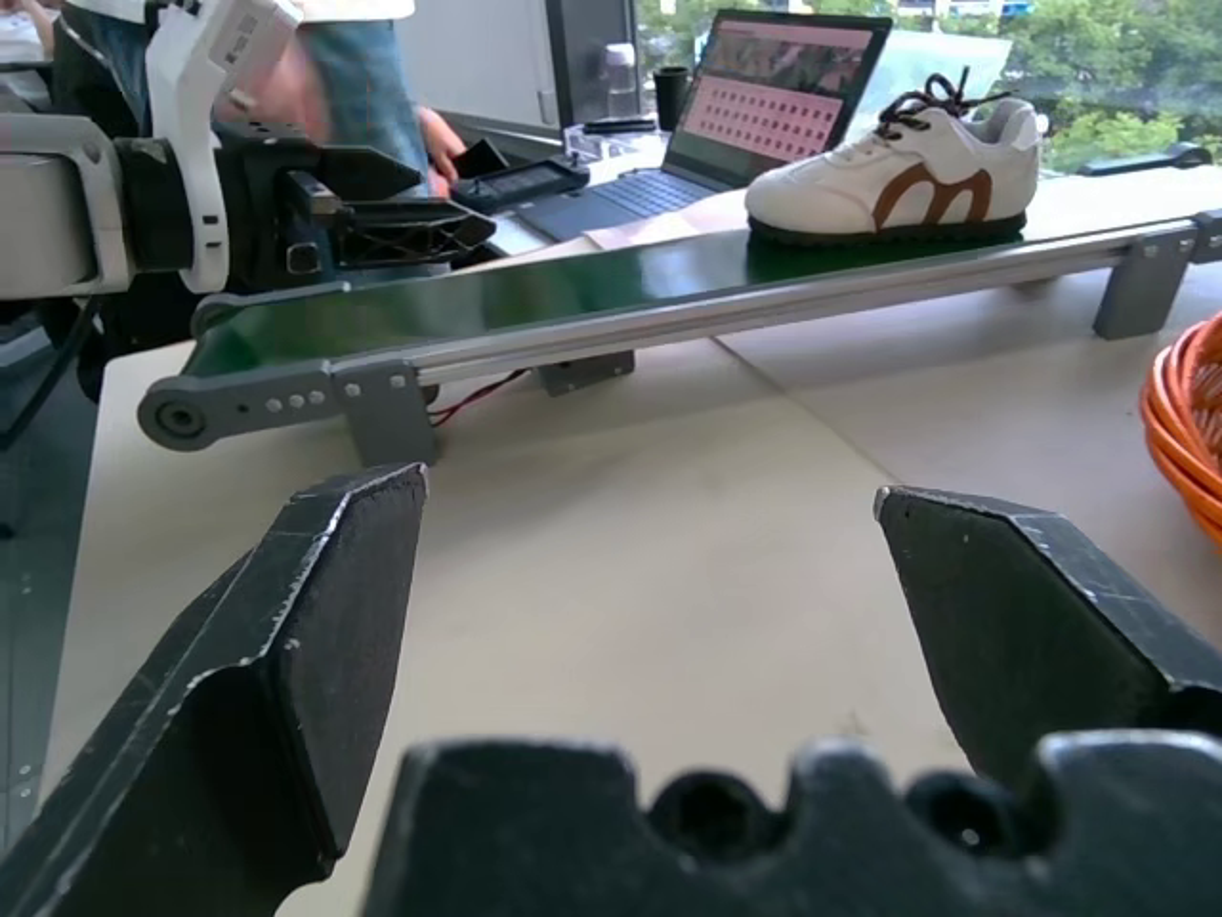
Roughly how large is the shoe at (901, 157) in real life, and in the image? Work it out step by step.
Actual size ≈ 13.0 cm
Edge pixels: (801, 161), (1037, 152)
Apparent size = √((1037 − 801)² + (161 − 152)²) = 236 px
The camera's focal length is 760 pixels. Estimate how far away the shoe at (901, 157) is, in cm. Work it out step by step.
Distance from the camera = focal length × actual size / apparent size = 760 × 13.0 / 236 = 41.9 cm
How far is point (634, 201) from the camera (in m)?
0.889
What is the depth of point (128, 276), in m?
0.293
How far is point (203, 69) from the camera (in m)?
0.265
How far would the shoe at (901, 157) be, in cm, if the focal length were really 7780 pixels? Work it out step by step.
Distance from the camera = focal length × actual size / apparent size = 7780 × 13.0 / 236 = 428.6 cm
